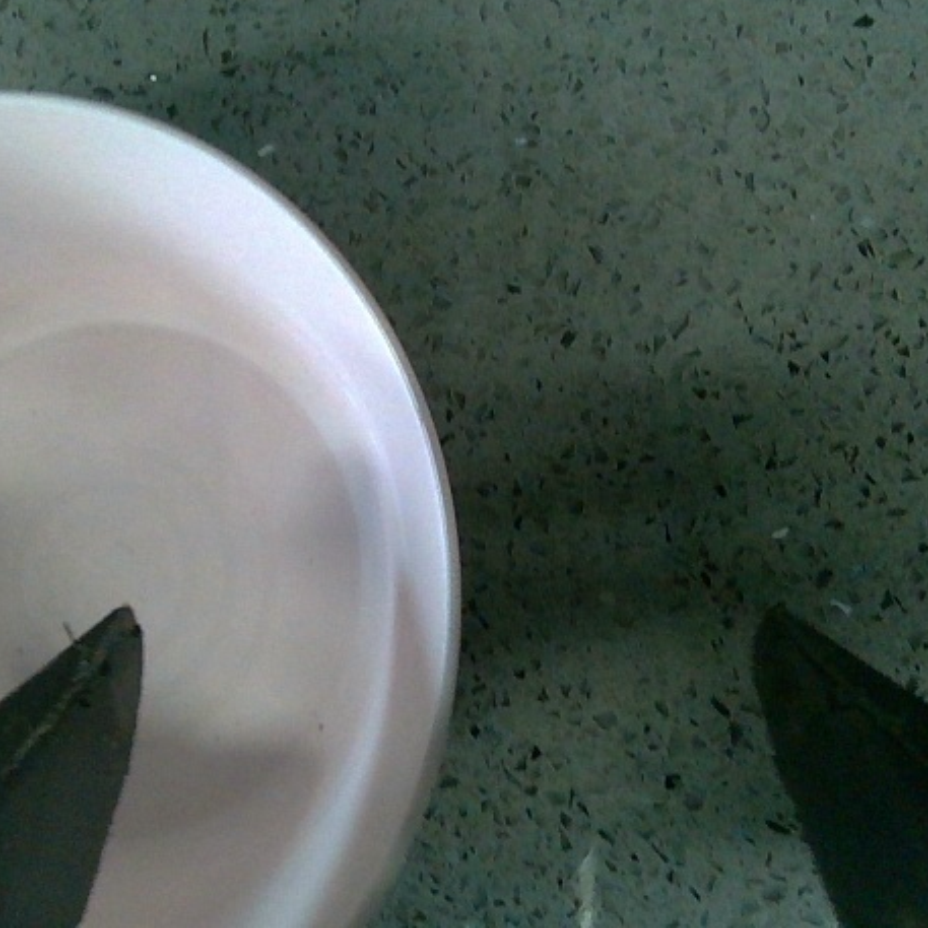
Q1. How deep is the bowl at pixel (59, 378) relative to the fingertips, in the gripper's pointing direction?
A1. ~4.6 cm

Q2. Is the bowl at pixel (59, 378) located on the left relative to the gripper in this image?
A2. yes

